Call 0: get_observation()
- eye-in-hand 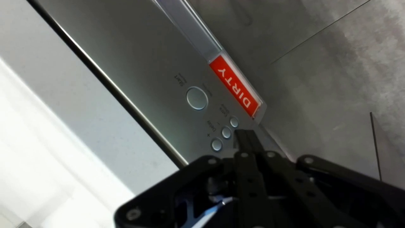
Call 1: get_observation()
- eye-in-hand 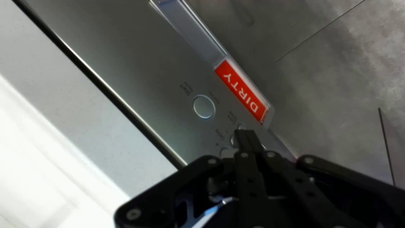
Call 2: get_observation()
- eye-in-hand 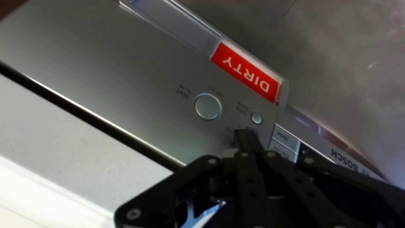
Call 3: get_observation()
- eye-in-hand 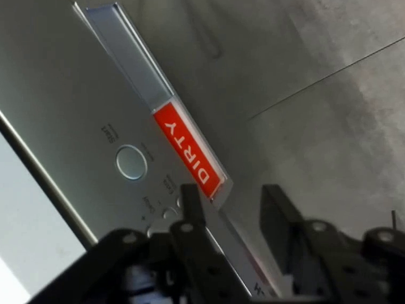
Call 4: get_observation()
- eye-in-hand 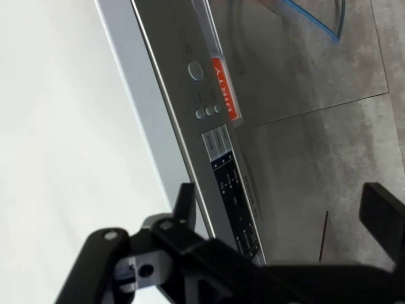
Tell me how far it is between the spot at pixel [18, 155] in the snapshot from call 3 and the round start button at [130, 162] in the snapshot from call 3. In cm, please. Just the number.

6.6

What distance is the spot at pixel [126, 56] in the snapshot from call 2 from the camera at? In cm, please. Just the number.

17.2

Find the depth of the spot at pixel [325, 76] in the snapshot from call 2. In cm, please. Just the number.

88.6

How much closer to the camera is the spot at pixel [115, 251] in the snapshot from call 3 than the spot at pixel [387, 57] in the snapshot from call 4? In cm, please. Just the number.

75.4

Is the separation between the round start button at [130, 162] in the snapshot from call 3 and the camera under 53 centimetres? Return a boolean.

True

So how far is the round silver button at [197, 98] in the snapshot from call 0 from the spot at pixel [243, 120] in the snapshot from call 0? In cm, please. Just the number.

5.7

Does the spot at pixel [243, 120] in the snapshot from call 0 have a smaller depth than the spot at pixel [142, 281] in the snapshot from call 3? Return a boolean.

False

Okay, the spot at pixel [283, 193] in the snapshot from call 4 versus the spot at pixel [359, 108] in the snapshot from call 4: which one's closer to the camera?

spot at pixel [359, 108] in the snapshot from call 4

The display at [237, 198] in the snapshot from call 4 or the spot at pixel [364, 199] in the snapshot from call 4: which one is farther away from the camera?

display at [237, 198] in the snapshot from call 4

